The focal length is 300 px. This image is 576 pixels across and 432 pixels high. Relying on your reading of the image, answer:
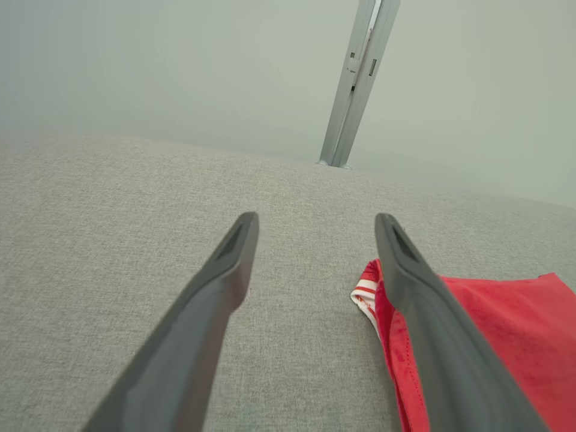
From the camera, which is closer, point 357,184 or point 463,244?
point 463,244

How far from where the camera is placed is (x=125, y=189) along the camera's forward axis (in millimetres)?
305

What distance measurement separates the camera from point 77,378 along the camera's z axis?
0.167 m

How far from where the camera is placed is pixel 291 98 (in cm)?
66.4

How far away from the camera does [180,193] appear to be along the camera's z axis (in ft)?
1.022

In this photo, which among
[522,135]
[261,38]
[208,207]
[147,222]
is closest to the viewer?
[147,222]

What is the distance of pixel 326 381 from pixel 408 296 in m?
0.141

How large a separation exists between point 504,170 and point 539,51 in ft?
1.030

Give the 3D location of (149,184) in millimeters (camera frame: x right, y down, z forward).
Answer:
(-147, -35, 319)

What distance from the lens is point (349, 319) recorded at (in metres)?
0.221

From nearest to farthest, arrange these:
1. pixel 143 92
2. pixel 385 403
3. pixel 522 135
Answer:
pixel 385 403 < pixel 143 92 < pixel 522 135

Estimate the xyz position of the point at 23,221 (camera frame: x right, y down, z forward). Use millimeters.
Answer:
(-221, 5, 249)

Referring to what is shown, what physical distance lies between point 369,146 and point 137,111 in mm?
566

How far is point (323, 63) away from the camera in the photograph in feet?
2.037

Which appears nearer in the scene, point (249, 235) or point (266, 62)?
point (249, 235)

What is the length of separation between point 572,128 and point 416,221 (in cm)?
76.4

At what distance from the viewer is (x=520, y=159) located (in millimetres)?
764

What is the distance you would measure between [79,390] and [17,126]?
32.03 inches

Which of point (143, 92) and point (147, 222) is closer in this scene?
point (147, 222)

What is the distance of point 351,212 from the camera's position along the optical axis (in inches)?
13.20

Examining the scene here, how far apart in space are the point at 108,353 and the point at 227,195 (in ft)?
0.597

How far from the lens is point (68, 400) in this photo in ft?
0.523

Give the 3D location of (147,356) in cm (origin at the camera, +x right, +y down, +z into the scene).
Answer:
(-2.8, 2.8, 6.0)
